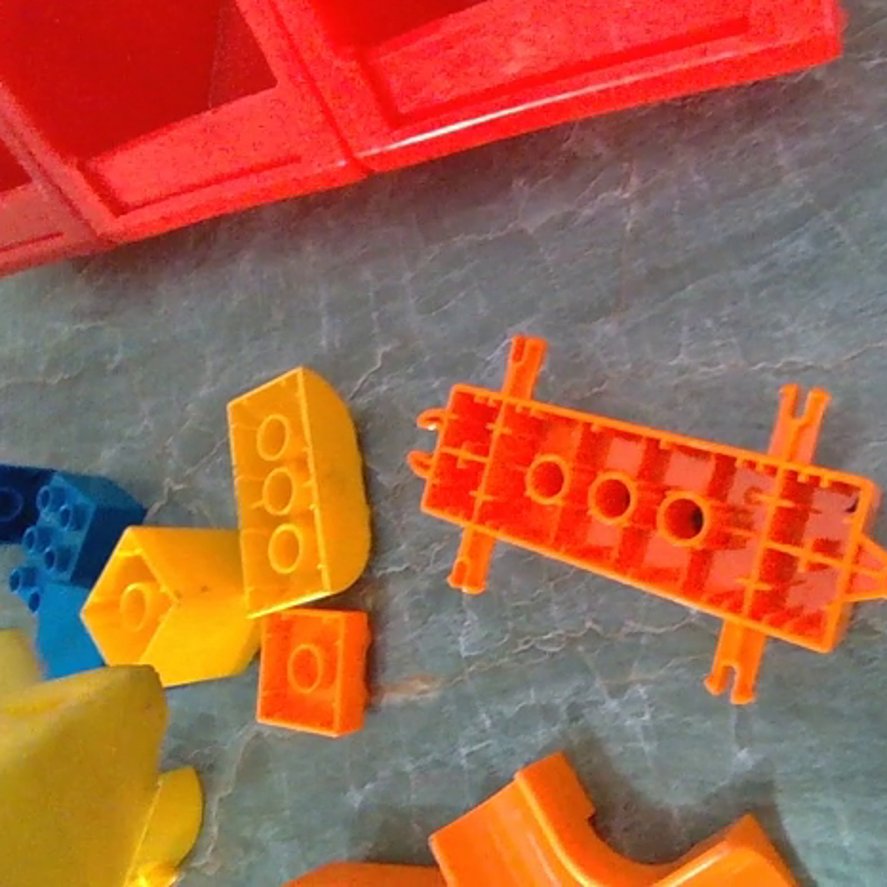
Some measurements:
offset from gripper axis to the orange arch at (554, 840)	Right by 3 millimetres / down by 74 millimetres
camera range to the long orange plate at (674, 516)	150 millimetres
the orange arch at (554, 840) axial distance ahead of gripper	33 millimetres
